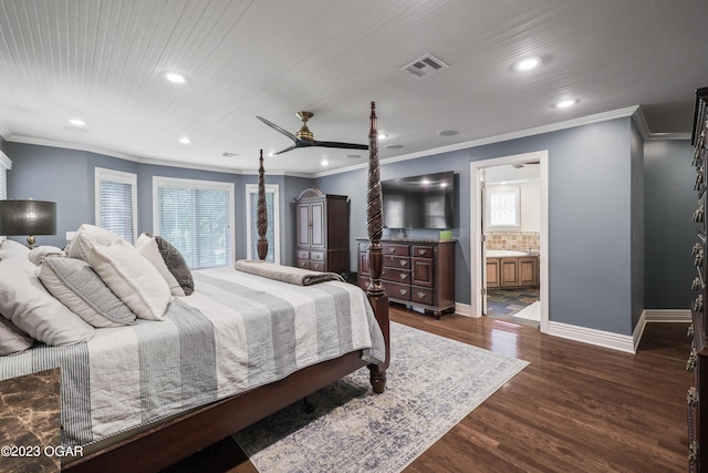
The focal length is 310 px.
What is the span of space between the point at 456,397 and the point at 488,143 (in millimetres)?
3195

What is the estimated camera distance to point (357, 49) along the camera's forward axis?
2016 millimetres

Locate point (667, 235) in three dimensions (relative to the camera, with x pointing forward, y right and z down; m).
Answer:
(4.02, 4.11, -0.01)

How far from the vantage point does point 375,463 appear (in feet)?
5.37

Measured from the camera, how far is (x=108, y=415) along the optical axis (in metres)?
1.17

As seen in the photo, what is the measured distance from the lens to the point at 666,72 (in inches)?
90.0

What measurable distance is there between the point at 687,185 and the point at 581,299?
2.29 m

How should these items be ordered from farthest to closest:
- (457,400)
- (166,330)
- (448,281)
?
(448,281) > (457,400) > (166,330)

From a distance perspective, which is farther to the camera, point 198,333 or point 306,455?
point 306,455

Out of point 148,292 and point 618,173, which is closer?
point 148,292

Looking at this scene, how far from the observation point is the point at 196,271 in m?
3.12

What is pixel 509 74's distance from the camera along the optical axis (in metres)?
2.37

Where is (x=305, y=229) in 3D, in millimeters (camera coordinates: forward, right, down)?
(6188, -973, -134)

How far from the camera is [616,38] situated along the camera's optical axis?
1884 mm

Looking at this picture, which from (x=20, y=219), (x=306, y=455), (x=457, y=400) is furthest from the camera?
(x=20, y=219)

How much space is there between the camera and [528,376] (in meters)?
2.58

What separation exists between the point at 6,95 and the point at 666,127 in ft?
22.4

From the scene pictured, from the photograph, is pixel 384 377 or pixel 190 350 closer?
pixel 190 350

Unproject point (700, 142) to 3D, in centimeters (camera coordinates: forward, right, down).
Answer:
(173, 196, -53)

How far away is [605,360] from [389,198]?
3.39 metres

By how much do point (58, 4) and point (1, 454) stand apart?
2.13 m

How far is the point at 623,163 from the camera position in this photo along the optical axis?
10.1 ft

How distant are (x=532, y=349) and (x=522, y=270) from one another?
322 cm
